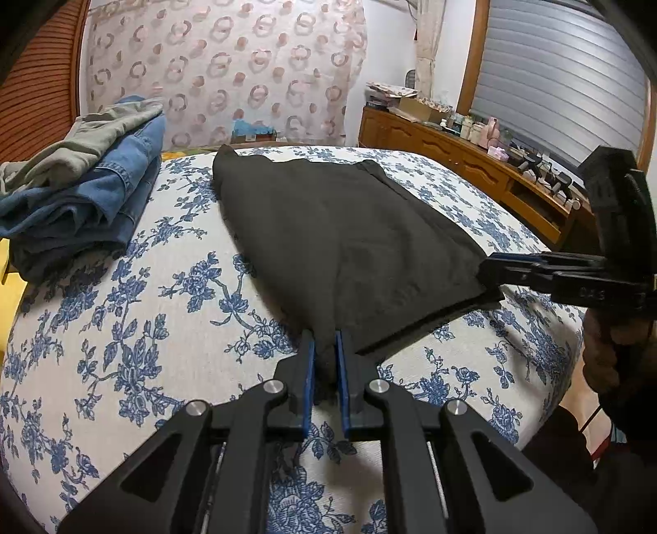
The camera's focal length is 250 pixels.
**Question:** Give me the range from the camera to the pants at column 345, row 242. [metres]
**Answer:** 0.183 metres.

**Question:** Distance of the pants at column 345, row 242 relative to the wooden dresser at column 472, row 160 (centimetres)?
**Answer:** I'd say 143.1 centimetres.

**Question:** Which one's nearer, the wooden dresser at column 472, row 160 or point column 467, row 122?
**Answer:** The wooden dresser at column 472, row 160, by the look of it.

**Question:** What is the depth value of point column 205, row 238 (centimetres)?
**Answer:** Roughly 18.8 centimetres.

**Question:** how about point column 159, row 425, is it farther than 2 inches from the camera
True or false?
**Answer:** true

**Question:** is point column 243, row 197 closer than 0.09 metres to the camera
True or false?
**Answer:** false

